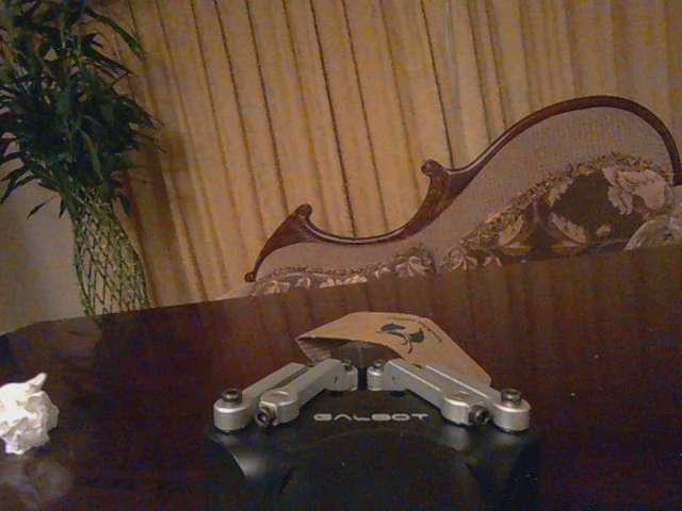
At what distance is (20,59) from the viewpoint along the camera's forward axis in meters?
1.86

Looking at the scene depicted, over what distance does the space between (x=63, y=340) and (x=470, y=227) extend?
1.33 metres

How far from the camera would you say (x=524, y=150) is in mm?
1485

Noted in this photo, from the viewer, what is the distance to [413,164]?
2.13 meters

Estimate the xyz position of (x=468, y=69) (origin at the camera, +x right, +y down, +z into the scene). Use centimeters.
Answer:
(62.4, -89.3, 195.8)

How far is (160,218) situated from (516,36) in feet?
7.17

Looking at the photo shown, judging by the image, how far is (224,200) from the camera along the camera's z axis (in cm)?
247.3

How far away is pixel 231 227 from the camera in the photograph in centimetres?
250.3

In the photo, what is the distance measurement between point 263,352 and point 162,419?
10.4cm

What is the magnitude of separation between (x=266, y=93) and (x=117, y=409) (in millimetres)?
2201

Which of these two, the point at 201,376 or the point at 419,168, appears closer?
the point at 201,376

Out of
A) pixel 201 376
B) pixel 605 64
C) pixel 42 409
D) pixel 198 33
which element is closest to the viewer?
pixel 42 409

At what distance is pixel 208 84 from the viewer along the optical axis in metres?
2.34

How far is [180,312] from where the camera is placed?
583 millimetres

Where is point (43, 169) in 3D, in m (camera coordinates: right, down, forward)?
(-1.316, -0.398, 1.852)

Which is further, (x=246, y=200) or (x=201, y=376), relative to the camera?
(x=246, y=200)

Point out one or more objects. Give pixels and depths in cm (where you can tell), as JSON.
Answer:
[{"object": "crumpled white paper wad", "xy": [22, 413], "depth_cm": 26.6}, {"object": "tan wrapper", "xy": [386, 336]}]

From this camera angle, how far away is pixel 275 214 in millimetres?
2412
